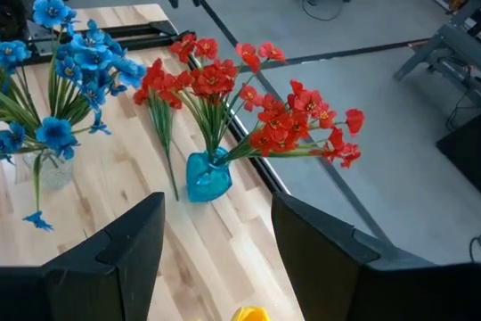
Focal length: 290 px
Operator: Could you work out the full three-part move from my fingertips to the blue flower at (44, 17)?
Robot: Left: 16.7 cm, up: 8.6 cm, forward: 22.6 cm.
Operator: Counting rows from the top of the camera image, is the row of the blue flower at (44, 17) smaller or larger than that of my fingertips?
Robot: Smaller.
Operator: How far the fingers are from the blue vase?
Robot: 37.3 cm.
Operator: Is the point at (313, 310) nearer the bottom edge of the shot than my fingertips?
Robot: Yes.
